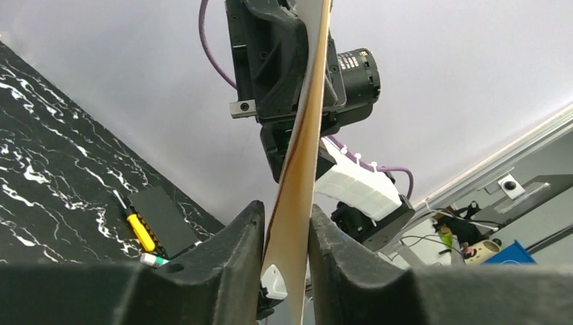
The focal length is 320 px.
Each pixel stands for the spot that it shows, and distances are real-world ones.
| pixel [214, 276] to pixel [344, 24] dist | 70.8 cm |
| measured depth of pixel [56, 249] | 51.5 cm |
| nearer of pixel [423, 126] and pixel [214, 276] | Pixel [214, 276] |
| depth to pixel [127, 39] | 73.0 cm |
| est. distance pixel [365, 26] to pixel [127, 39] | 53.1 cm |
